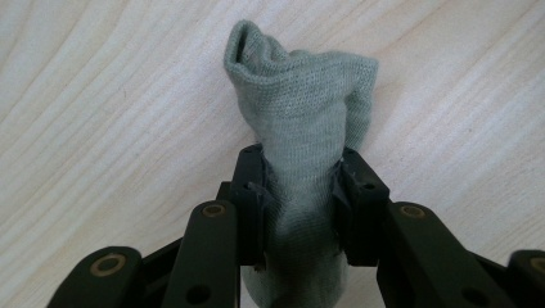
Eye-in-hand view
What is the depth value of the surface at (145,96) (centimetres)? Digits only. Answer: 12.3
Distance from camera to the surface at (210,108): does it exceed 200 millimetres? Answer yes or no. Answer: no
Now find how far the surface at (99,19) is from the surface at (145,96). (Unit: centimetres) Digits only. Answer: 3.9
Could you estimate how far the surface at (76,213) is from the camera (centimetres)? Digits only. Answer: 13.1
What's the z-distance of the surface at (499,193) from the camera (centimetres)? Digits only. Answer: 11.3
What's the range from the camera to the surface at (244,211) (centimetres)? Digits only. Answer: 7.3
